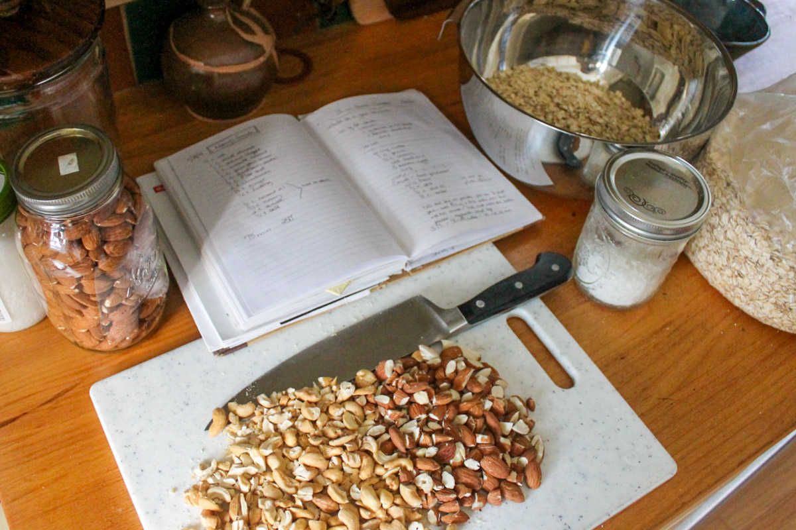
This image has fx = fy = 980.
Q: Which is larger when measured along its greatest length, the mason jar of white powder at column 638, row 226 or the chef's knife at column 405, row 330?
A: The bigger of the two, the mason jar of white powder at column 638, row 226 or the chef's knife at column 405, row 330, is the chef's knife.
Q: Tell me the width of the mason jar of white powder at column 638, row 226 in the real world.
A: The mason jar of white powder at column 638, row 226 is approximately 8 cm in width.
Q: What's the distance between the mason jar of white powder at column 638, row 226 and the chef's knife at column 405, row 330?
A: A string stretched from the mason jar of white powder at column 638, row 226 to the chef's knife at column 405, row 330 would measure 20 cm.
